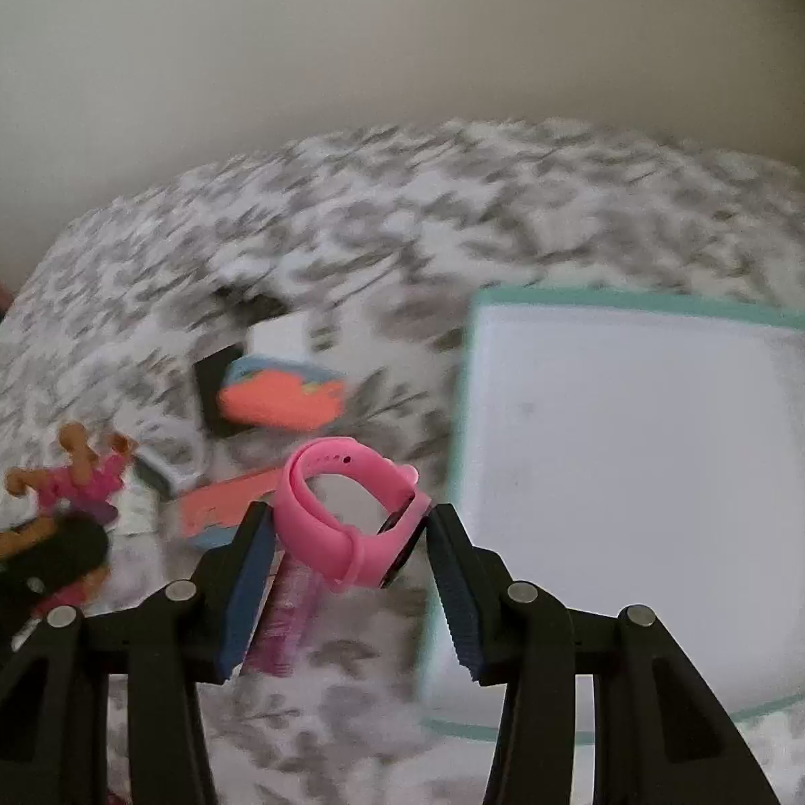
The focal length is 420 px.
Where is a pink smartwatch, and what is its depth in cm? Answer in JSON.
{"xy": [337, 550], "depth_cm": 10.1}
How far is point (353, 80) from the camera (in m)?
0.392
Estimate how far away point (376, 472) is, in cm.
13.2
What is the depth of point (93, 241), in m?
0.555
